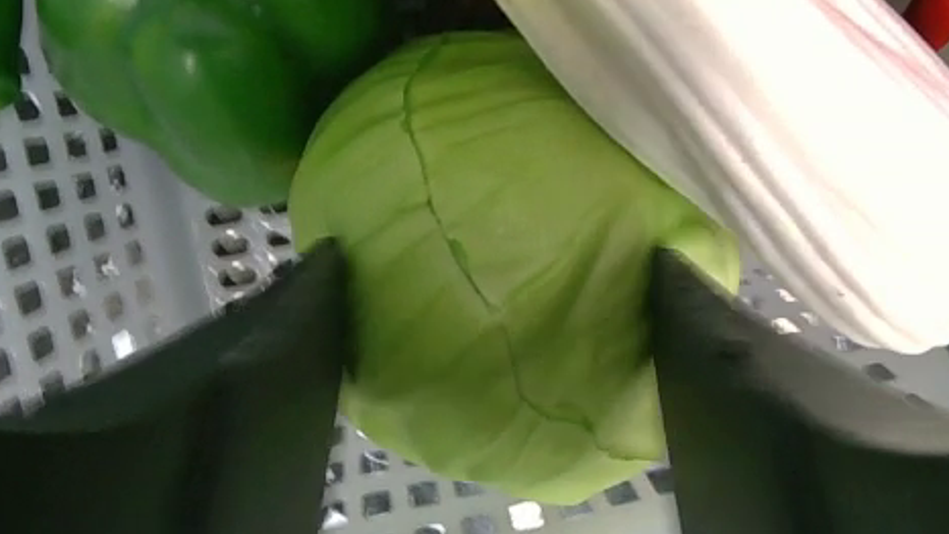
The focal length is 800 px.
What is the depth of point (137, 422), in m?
0.062
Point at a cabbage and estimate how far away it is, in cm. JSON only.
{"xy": [495, 225], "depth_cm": 12.3}
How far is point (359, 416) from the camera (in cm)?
13.3
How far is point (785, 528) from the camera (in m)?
0.069
